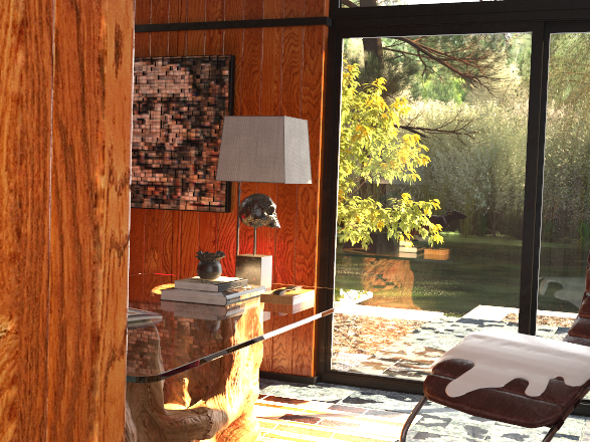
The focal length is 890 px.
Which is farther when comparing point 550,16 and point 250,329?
point 550,16

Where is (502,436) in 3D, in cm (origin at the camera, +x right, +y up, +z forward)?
(92, -96, 398)

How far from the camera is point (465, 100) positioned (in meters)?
4.57

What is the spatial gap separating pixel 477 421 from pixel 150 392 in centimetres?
186

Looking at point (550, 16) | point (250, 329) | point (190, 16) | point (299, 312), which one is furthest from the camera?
point (190, 16)

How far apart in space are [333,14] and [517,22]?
96 cm

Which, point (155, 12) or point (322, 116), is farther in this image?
point (155, 12)

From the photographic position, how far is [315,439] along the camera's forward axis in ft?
12.5

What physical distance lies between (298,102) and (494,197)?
1149mm

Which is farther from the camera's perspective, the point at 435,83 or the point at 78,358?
the point at 435,83

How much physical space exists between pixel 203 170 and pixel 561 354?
2.44 meters

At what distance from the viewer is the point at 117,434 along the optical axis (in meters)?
1.03

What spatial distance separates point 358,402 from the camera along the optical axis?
14.7 feet

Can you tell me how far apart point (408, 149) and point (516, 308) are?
3.22ft

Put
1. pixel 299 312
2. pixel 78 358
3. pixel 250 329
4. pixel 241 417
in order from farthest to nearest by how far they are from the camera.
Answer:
1. pixel 241 417
2. pixel 299 312
3. pixel 250 329
4. pixel 78 358

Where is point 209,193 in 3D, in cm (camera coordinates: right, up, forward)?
(-48, 15, 495)

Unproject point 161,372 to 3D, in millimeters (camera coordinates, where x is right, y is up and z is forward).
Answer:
(-326, -368, 2160)

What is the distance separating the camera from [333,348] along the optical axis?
16.0 feet

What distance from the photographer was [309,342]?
484 centimetres

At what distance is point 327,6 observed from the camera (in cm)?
477

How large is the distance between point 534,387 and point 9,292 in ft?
8.10

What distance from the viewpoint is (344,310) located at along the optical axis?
484 cm

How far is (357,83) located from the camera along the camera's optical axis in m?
4.77
